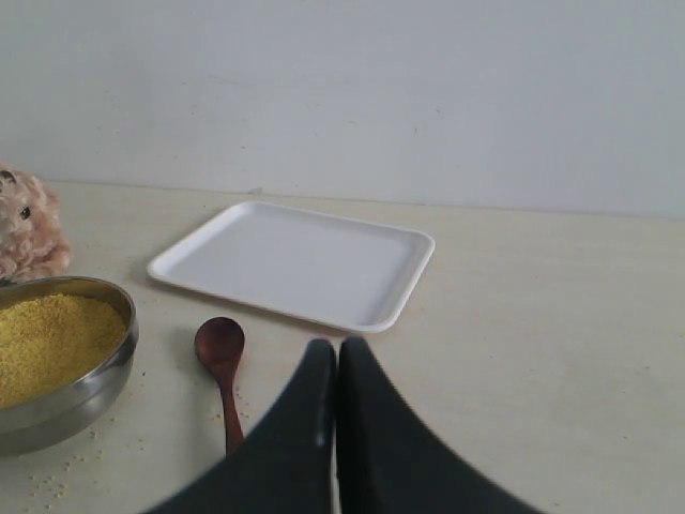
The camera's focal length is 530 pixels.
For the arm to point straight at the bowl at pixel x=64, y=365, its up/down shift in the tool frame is 5.2 inches down.
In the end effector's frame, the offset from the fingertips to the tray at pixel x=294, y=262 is 1.7 inches left, 5.8 inches down and 15.9 inches forward.
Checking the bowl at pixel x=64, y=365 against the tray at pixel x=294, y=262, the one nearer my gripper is the bowl.
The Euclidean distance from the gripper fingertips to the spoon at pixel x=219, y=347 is 12.7 inches.
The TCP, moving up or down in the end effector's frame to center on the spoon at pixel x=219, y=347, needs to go 6.3 inches down.
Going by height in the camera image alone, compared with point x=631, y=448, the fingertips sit higher.
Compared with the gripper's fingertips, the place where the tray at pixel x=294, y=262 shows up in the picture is higher.
